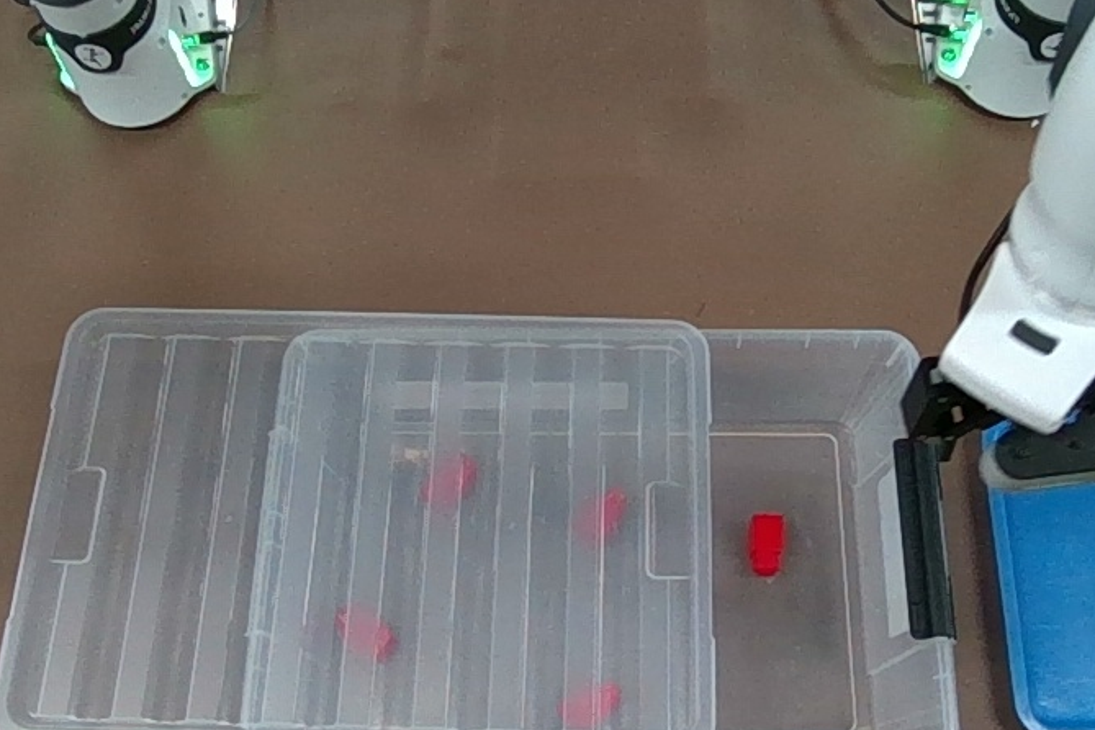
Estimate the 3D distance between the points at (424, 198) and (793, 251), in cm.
43.0
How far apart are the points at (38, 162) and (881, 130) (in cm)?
100.5
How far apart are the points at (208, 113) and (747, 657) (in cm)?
90.0
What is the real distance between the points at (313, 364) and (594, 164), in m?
0.46
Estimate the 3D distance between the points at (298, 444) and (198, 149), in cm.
53.3
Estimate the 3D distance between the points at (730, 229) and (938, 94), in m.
0.32
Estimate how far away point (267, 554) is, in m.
0.92
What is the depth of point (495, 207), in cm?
124.9
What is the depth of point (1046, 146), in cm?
45.7
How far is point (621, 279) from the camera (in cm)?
122.0
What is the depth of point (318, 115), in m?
1.30
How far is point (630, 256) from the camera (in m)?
1.23
